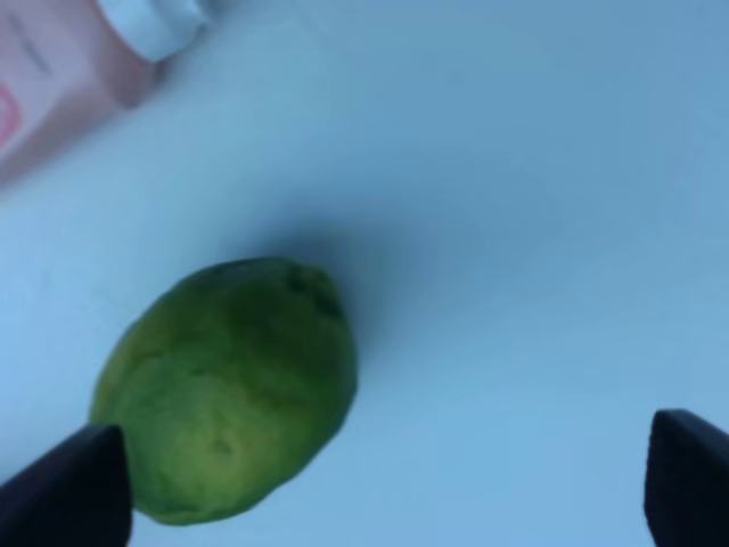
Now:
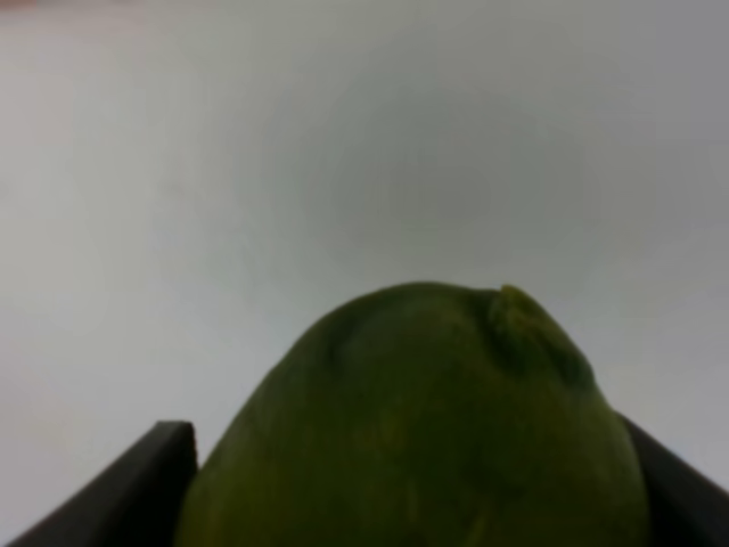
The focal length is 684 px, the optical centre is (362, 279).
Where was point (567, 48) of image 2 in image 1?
[467, 47]
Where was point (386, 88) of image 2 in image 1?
[336, 133]
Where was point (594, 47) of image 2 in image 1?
[489, 38]
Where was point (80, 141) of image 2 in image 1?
[124, 258]
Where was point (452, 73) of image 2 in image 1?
[383, 102]
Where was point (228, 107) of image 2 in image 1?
[222, 192]
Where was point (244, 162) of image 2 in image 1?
[248, 230]
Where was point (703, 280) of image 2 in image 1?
[677, 195]
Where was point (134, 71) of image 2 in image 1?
[147, 190]
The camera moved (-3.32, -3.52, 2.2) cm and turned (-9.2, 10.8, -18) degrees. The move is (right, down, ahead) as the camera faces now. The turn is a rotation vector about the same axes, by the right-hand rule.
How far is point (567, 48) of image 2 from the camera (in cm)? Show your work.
Match in image 1: (467, 47)
Lens distortion: small
Corrected for the turn = (467, 47) rotated by (9.2, -10.8, 18) degrees = (429, -49)
Disparity in x = 429 - 567 = -138 px
Pixels from centre = 429 - 362 = 67 px
Depth = (focal length * move right - pixels from centre * move ahead) / disparity = (684 * (-3.32) - 67 * 2.2) / (-138) = (-2270.88 - 147.4) / (-138) = -2418.28 / (-138) = 17.5 cm
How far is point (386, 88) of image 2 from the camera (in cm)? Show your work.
Match in image 1: (336, 133)
Lens distortion: small
Corrected for the turn = (336, 133) rotated by (9.2, -10.8, 18) degrees = (270, -11)
Disparity in x = 270 - 386 = -116 px
Pixels from centre = 270 - 362 = -92 px
Depth = (focal length * move right - pixels from centre * move ahead) / disparity = (684 * (-3.32) - (-92) * 2.2) / (-116) = (-2270.88 - (-202.4)) / (-116) = -2068.48 / (-116) = 17.8 cm
